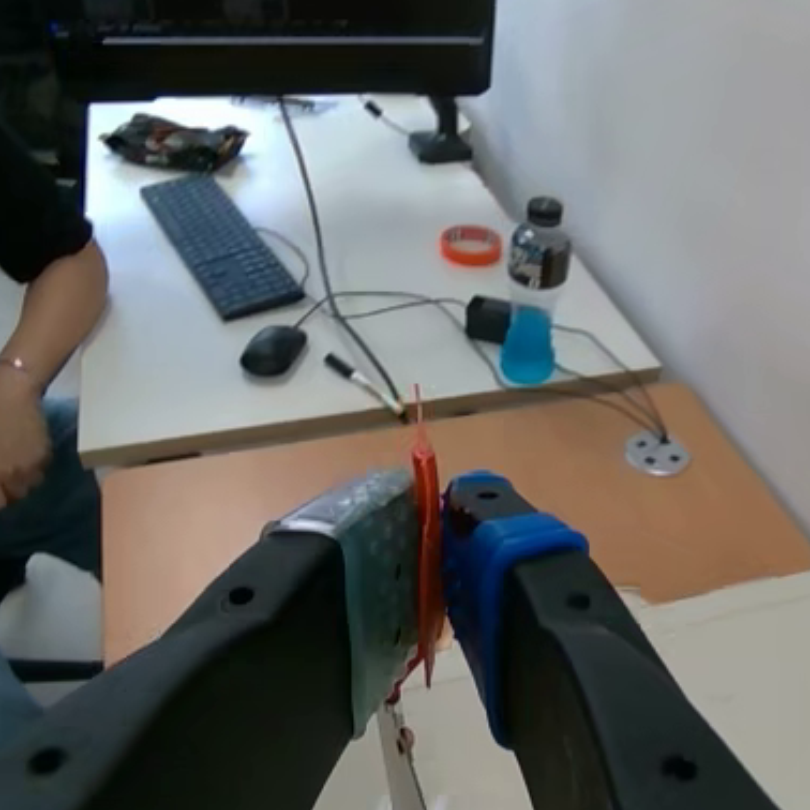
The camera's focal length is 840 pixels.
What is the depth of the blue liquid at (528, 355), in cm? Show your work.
Physical span: about 9.5 cm
Endpoints: (528, 307), (528, 384)
Span in the image = 384 - 307 = 77 px
Depth = focal length * physical span / span in the image = 840 * 9.5 / 77 = 103.6 cm
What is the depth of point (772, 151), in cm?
86.0
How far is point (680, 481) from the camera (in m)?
0.96
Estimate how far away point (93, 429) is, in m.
0.92
